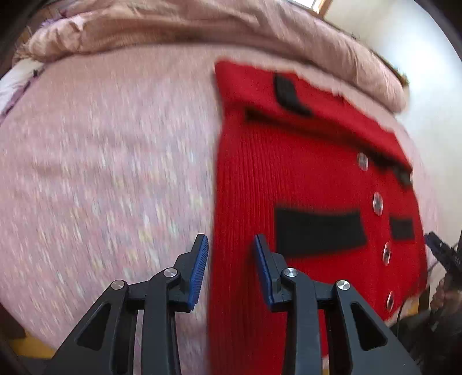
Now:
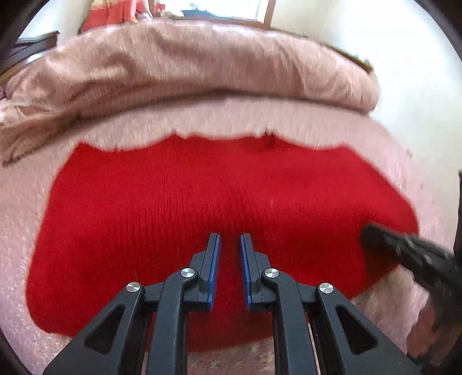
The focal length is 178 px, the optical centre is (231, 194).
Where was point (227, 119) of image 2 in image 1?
[315, 78]
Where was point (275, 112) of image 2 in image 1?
[338, 85]
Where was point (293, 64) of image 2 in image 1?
[354, 60]
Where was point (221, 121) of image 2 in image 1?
[312, 78]
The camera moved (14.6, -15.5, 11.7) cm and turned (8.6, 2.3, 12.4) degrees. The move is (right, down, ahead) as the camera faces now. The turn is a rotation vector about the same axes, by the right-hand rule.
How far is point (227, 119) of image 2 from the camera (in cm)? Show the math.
In image 1: (315, 78)
Lens distortion: too large to triangulate
Depth ≈ 28.4 cm
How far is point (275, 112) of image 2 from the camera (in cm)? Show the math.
In image 1: (338, 85)
Lens distortion: too large to triangulate
Depth ≈ 33.1 cm
